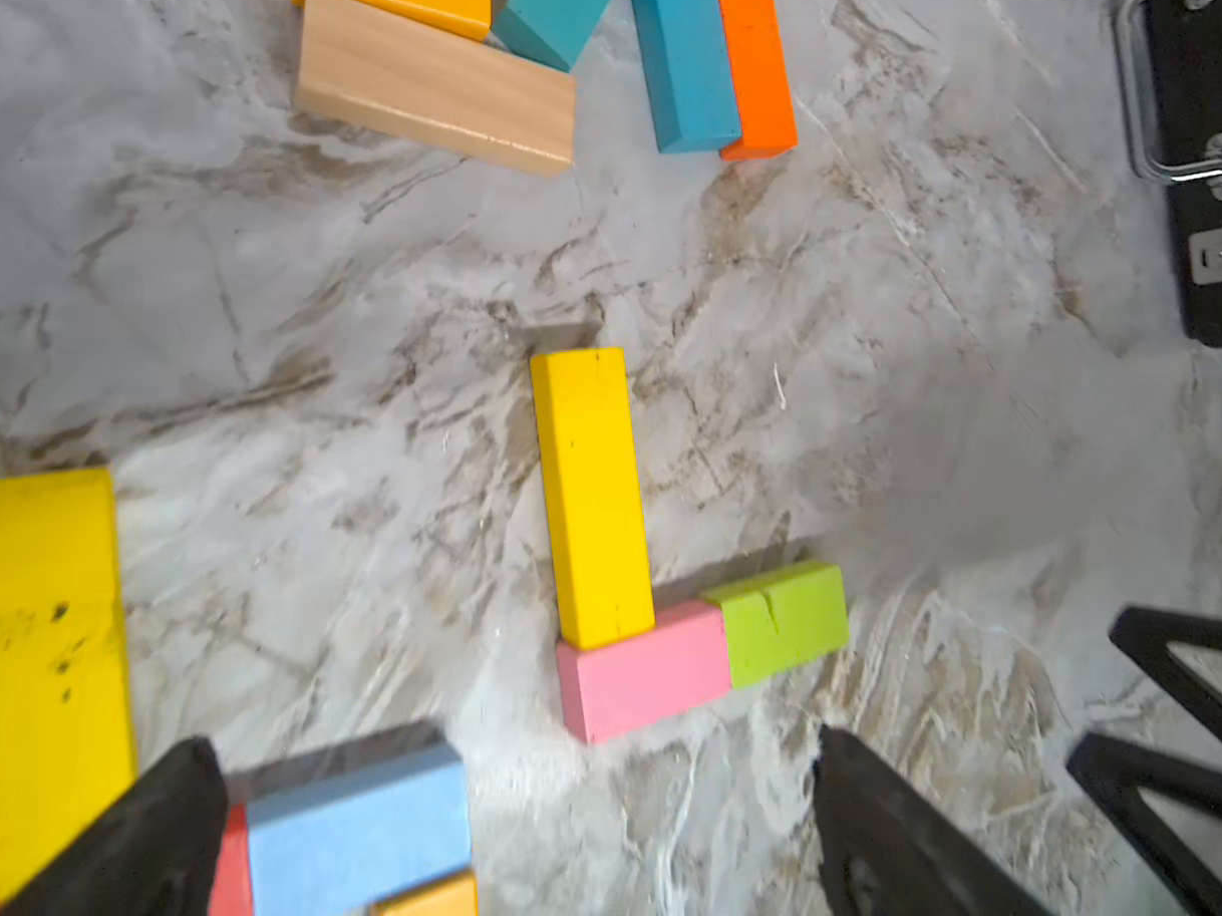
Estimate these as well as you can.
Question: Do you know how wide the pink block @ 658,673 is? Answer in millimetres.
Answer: Around 28 millimetres

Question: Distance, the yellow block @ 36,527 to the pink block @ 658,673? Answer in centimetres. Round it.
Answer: Around 18 centimetres

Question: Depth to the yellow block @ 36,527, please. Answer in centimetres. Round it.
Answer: Around 16 centimetres

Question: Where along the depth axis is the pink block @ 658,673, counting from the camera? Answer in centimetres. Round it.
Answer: Around 23 centimetres

